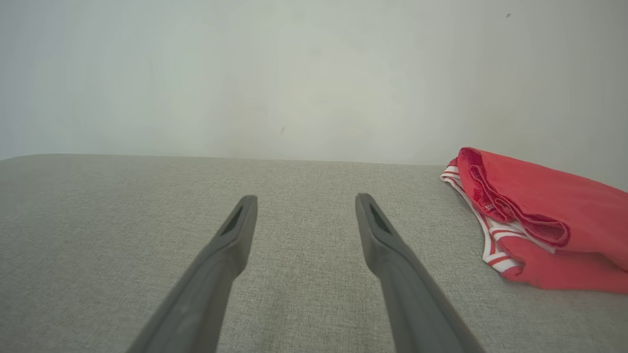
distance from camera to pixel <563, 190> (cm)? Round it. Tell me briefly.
I'd say 23 centimetres.
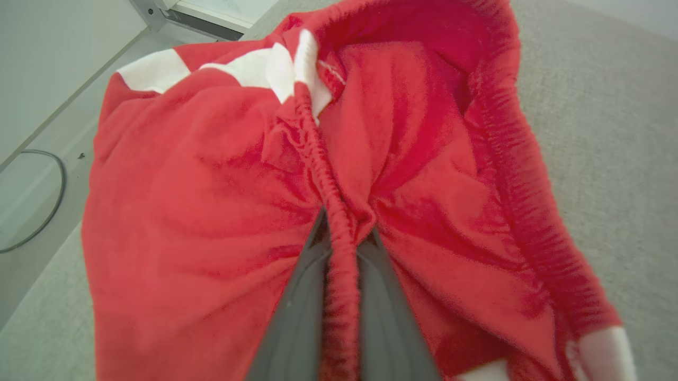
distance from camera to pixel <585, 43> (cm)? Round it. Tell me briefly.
I'd say 16 centimetres.
